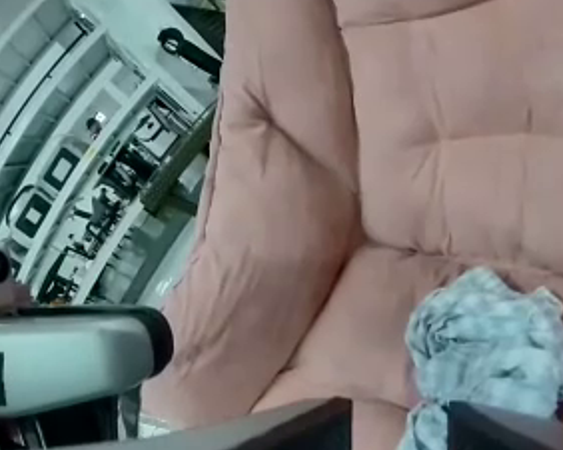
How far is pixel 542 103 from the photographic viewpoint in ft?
0.621

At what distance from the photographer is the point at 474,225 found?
0.948 feet

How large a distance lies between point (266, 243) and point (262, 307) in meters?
0.081

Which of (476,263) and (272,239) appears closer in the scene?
(476,263)

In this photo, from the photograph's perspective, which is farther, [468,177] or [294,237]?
[294,237]

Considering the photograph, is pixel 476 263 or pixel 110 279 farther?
pixel 110 279

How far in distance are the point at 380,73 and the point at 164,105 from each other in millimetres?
2214

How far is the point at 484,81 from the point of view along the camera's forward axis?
0.240 meters

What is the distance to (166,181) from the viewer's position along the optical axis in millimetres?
1276

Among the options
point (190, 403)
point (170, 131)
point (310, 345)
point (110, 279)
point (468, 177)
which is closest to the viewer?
point (468, 177)

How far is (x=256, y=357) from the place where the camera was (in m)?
0.378

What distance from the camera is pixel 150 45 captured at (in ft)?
6.763

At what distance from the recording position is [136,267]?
105.35 inches

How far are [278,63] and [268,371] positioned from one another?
40.7 centimetres

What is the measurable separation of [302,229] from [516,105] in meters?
0.288

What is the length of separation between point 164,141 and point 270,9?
2.532m

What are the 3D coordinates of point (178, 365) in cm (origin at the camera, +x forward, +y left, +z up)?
(34.8, 12.9, -16.0)

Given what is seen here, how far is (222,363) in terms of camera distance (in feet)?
1.186

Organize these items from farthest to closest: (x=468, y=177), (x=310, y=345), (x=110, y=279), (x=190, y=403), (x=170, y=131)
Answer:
(x=110, y=279) → (x=170, y=131) → (x=310, y=345) → (x=190, y=403) → (x=468, y=177)

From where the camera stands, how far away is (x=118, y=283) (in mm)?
2720

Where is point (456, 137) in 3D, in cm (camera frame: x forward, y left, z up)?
(29.1, -18.8, 10.5)

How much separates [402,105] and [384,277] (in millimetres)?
222

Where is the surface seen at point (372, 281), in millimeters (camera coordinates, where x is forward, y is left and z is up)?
(382, -118, -75)
